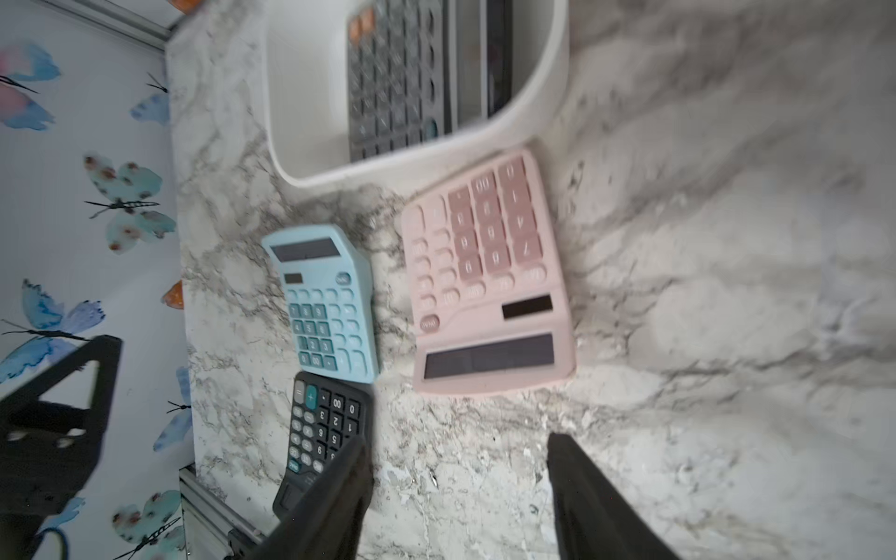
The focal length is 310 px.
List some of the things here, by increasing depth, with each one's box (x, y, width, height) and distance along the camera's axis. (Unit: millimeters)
- pink calculator: [402, 149, 173, 247], 213 mm
- gray calculator: [348, 0, 102, 162], 246 mm
- white plastic bin: [264, 0, 305, 188], 276 mm
- light blue calculator: [262, 224, 116, 159], 300 mm
- black calculator: [273, 371, 99, 147], 324 mm

